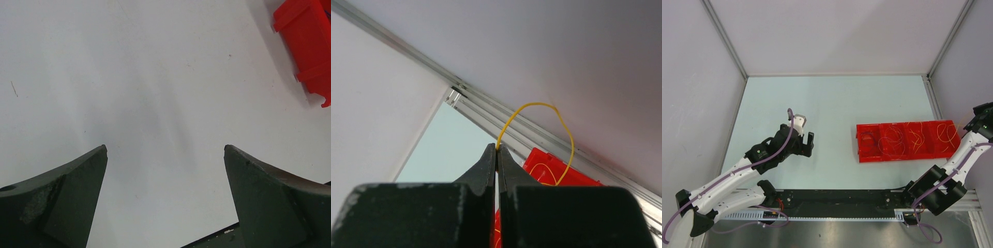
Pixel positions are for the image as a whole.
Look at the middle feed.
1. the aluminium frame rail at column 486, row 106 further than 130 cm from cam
No
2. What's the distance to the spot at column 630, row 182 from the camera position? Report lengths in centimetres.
38
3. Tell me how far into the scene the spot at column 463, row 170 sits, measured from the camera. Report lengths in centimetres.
53
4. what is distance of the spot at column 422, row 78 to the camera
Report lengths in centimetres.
60
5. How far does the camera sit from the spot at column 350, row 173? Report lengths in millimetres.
571
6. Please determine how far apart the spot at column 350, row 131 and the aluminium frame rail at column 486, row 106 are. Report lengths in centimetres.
37
